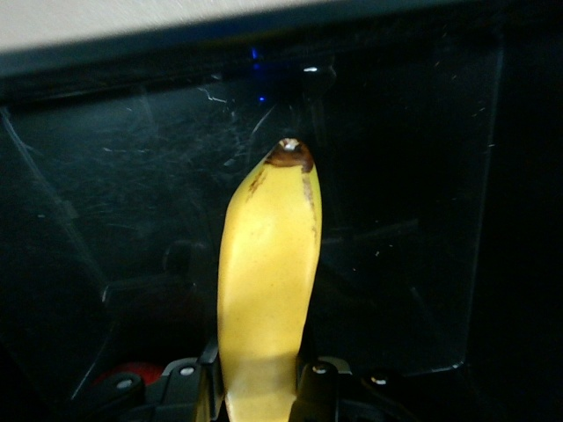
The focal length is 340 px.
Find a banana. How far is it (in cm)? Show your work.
Location: (270, 242)
Opposite edges: (218, 275), (312, 285)
Apparent span = √((312 - 218)² + (285 - 275)²) = 95 px
Physical span ≈ 3.4 cm
Depth = focal length × physical span / apparent span = 340 × 3.4 / 95 = 12.2 cm
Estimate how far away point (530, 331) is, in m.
0.174
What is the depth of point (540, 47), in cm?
14.0
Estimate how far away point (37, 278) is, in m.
0.196
